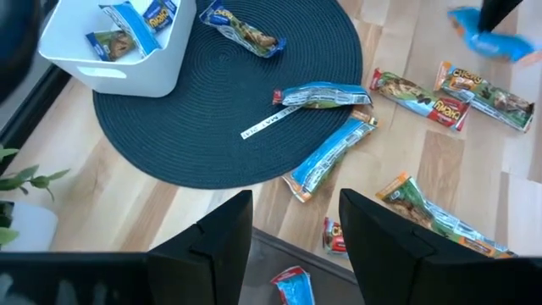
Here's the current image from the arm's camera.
1. i need the depth for point [271, 191]
[centimetres] Return JSON.
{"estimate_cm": 32.5}
2. Which of the two, point [182, 245] or point [229, 23], is further from the camera? Return JSON.
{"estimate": "point [229, 23]"}
3. Say the depth of point [423, 80]. [centimetres] Return JSON.
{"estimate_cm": 36.8}
4. Would point [379, 224] be more than 18 centimetres from the camera in this shot? Return JSON.
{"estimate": false}
5. Now find how far point [271, 191] is from point [379, 224]. [centimetres] Return JSON.
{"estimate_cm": 25.4}
6. Determine whether point [438, 138] is positioned at a distance of less than 20 centimetres from the camera. Return JSON.
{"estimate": false}
7. Give the depth of point [117, 66] relative to the camera. [centimetres] Return JSON.
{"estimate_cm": 30.9}
8. How far are point [423, 80] and point [438, 138] from each other? [centimetres] Return JSON.
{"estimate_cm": 8.6}
